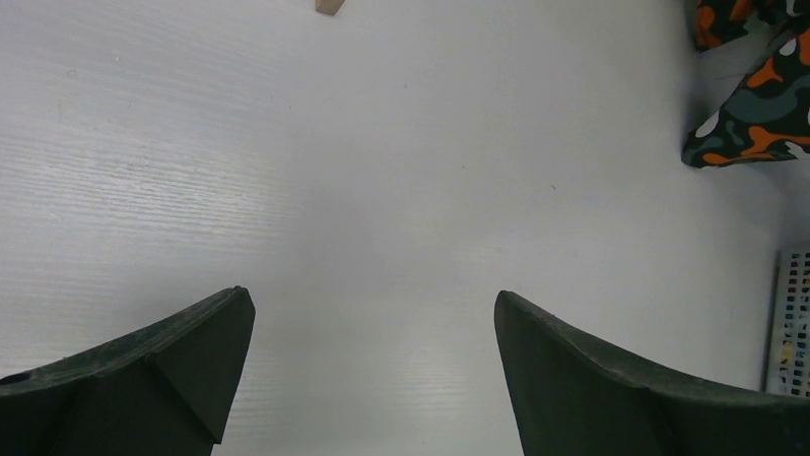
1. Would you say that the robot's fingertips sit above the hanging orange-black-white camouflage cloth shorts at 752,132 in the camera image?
no
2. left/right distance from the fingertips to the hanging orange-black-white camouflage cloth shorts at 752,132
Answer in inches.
13.3 in right
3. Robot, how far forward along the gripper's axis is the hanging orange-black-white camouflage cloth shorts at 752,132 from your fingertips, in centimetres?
25.7 cm
